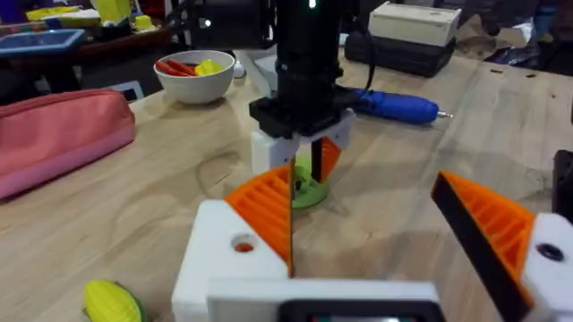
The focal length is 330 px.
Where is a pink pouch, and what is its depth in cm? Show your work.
Location: (63, 129)
Opposite edges: (44, 96), (71, 169)
Size in the image = √((71 − 44)² + (169 − 96)²) = 78 px
True size ≈ 11.1 cm
Depth = focal length × true size / size in the image = 330 × 11.1 / 78 = 47.0 cm
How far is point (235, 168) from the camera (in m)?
0.477
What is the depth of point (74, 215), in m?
0.404
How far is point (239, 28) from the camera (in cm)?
26.6
